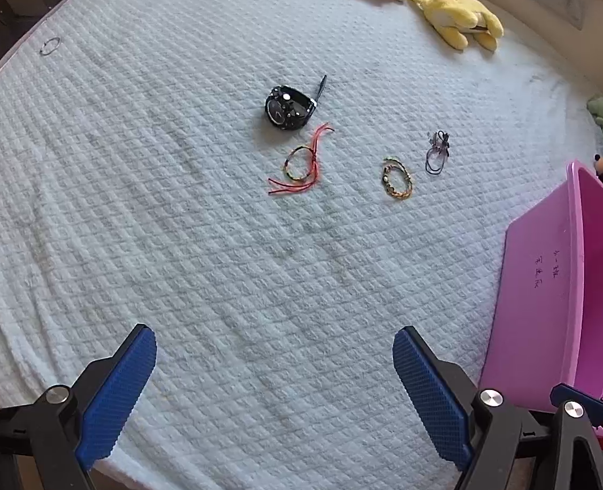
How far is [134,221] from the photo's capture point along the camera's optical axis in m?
0.369

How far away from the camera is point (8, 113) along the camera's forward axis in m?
0.361

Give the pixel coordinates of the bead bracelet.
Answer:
(397, 178)

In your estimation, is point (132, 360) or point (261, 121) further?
point (261, 121)

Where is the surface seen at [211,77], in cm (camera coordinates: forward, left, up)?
(45.4, 13.8, 26.3)

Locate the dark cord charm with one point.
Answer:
[435,149]

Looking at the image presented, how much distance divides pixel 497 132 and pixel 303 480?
69.2 cm

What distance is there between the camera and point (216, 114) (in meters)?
0.435

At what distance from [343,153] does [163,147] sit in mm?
252

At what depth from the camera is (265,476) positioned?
1.014ft

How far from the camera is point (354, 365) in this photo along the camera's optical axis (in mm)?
375

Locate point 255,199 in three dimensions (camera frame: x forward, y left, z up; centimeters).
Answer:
(40.9, 5.8, 5.7)

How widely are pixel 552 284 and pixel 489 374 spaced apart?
6.09 inches

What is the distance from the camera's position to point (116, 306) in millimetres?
332

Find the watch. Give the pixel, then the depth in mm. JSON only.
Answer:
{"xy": [288, 106], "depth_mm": 416}

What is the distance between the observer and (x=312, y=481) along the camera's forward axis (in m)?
0.317

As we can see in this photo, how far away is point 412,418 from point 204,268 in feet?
1.066

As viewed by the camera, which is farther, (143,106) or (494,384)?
(143,106)

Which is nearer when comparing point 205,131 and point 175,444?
point 175,444

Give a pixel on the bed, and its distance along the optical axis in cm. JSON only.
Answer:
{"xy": [168, 229], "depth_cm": 37.4}

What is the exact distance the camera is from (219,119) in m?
0.434

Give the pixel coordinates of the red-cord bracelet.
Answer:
[299, 165]
